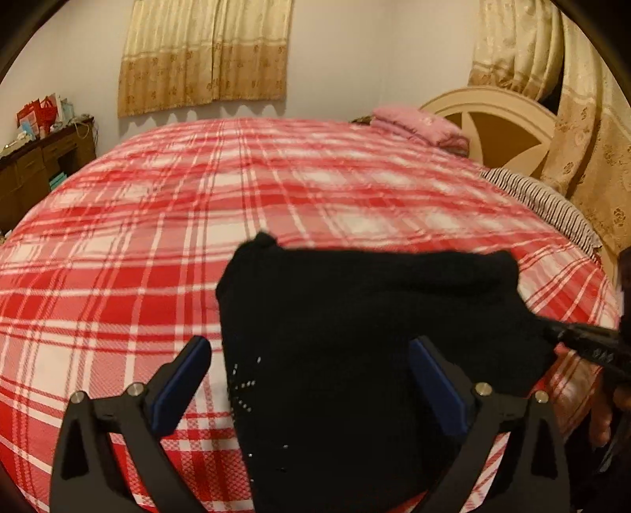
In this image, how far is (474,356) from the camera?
0.13 m

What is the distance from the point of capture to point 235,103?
65.96 inches

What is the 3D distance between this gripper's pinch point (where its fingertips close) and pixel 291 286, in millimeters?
29

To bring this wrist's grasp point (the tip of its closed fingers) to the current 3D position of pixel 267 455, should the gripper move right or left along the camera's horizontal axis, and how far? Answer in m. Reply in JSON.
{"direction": "left", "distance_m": 0.019}

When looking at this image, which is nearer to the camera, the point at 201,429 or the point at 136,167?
the point at 201,429

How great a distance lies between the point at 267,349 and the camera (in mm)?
118

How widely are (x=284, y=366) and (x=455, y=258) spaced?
0.17m

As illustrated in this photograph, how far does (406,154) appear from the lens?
739 millimetres

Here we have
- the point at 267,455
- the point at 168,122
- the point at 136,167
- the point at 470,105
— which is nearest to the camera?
the point at 267,455

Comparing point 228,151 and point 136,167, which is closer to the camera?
point 136,167

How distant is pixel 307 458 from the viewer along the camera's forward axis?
8.5 centimetres

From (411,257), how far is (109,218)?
0.37 m

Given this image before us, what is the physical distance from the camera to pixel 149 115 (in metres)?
1.46

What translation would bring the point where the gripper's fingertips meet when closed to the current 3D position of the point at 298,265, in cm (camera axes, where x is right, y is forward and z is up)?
(-0.6, 2.1, 3.7)

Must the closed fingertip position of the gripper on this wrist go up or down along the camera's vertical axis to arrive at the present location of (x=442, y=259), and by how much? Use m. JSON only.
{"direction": "up", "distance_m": 0.043}

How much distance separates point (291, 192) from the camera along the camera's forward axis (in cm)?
33.8

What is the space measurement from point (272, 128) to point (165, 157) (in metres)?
0.50

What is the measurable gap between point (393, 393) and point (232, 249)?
18.9cm

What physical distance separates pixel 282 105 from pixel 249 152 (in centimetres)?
178.3

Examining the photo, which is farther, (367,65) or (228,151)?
(367,65)

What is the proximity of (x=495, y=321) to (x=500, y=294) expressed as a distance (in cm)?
3.5

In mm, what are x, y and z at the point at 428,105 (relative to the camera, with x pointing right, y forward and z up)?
(911, 1352, 1241)

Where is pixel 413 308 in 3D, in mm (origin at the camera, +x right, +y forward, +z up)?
(70, 149, -26)

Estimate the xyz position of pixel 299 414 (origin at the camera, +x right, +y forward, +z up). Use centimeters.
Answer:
(-0.4, 9.7, -6.7)

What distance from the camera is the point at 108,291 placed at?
162mm

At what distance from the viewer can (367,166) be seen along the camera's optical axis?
509 millimetres

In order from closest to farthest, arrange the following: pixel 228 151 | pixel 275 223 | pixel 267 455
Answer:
pixel 267 455 → pixel 275 223 → pixel 228 151
